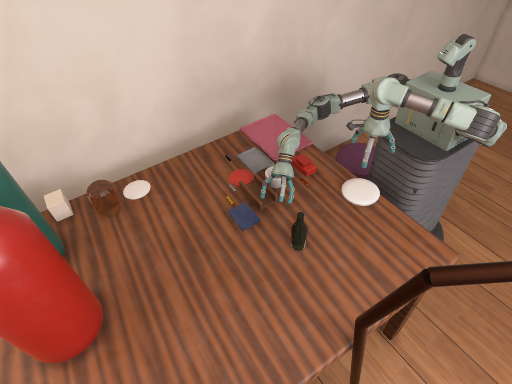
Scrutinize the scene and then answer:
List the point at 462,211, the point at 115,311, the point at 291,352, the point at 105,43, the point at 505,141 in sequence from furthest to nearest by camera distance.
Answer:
the point at 505,141
the point at 462,211
the point at 105,43
the point at 115,311
the point at 291,352

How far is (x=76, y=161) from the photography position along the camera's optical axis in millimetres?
1700

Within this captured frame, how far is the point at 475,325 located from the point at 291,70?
1.84m

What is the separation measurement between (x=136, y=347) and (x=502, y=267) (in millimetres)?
1002

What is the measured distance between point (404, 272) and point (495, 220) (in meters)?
1.59

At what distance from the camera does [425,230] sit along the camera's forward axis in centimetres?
130.5

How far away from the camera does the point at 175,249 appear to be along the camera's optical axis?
4.259ft

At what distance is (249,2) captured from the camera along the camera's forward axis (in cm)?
171.7

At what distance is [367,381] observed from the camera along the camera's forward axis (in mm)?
1633

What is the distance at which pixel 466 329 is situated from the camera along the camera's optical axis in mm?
1785

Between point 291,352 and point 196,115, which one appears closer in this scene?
point 291,352

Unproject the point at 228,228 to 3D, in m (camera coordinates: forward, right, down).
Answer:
(1.359, -0.114, 0.151)

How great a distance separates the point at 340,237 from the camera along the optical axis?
1301 mm

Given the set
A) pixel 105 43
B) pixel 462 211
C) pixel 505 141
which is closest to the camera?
pixel 105 43

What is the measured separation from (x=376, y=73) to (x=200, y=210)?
2015 mm

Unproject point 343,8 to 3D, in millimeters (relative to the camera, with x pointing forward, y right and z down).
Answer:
(2085, 554, -1162)

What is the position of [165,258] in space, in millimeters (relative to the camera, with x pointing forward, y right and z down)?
(1271, -349, 257)

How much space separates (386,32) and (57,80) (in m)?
2.20

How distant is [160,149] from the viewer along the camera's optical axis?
194.2 centimetres

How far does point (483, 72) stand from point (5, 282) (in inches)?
173.75

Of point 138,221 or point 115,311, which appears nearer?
point 115,311

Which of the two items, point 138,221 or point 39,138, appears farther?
point 39,138

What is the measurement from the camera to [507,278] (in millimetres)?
587
